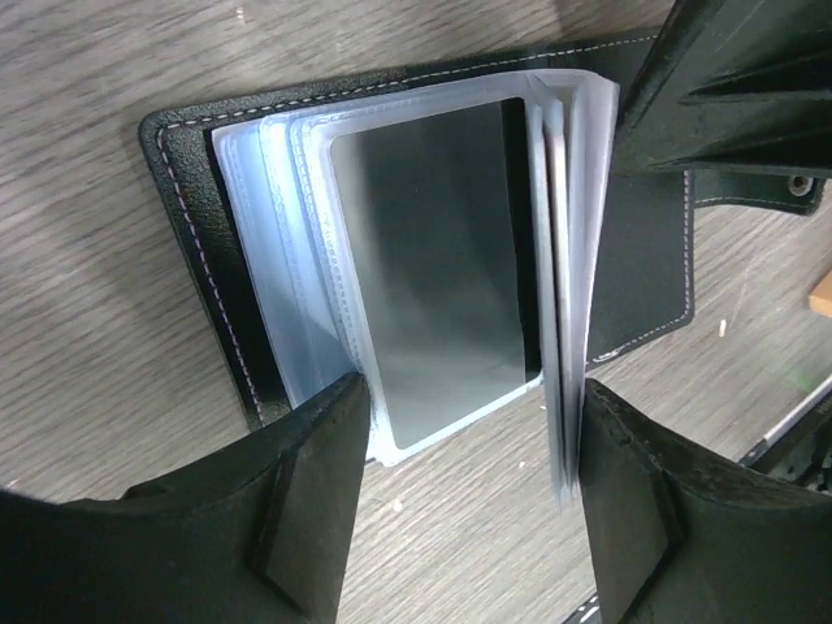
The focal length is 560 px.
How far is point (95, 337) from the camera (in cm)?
11.8
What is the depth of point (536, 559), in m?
0.23
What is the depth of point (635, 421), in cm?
10.5
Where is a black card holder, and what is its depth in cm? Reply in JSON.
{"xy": [645, 260], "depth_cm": 18.8}
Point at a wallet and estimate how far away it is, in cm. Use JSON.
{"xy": [411, 207], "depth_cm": 13.1}
